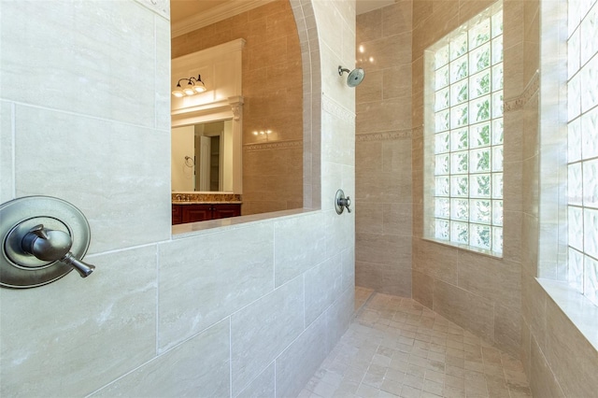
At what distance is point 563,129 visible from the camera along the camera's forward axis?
1.40 meters

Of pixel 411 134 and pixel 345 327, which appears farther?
pixel 411 134

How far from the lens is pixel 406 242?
282 cm

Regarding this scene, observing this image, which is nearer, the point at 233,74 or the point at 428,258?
the point at 428,258

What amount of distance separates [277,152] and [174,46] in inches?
93.6

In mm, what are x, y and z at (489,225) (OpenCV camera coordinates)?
(1456, 204, 2127)

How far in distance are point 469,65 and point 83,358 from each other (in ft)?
9.45

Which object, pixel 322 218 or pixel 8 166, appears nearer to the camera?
pixel 8 166

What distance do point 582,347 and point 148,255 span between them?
1417mm

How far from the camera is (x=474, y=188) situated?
2240 mm

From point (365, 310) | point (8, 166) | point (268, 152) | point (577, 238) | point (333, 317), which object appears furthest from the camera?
point (268, 152)

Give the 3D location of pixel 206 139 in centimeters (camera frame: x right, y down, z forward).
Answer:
(-123, -79, 369)

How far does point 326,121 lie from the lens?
176 cm

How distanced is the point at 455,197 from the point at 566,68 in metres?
1.20

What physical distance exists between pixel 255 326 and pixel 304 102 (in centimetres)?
130

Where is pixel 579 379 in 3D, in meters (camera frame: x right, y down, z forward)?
(0.97, 0.62, 0.96)

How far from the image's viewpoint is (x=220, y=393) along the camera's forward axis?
3.26 ft

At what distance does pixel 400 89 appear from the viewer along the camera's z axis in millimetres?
2805

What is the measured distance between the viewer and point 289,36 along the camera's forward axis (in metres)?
3.16

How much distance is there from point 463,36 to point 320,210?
199cm

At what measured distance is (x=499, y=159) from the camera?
6.73ft

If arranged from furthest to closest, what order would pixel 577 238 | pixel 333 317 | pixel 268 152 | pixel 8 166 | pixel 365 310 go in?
pixel 268 152, pixel 365 310, pixel 333 317, pixel 577 238, pixel 8 166

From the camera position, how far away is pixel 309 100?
1.72 metres
